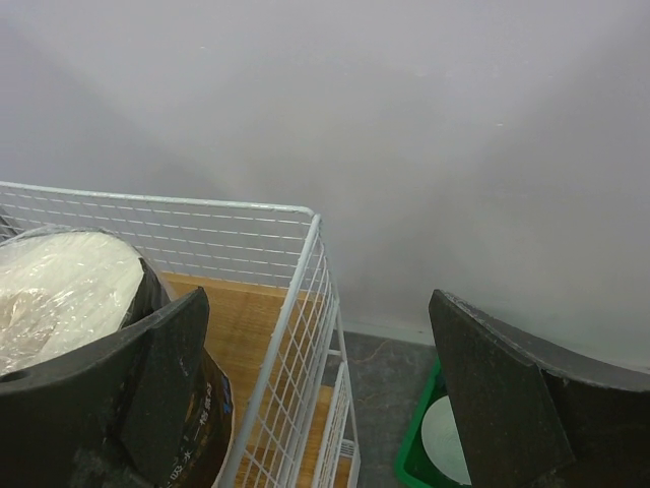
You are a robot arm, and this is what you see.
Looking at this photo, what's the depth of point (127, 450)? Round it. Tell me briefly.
0.09 metres from the camera.
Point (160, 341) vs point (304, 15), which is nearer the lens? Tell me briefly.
Point (160, 341) is in front.
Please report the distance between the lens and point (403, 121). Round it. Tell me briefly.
Around 0.41 metres.
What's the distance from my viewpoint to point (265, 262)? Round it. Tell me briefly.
Roughly 0.64 metres from the viewpoint.
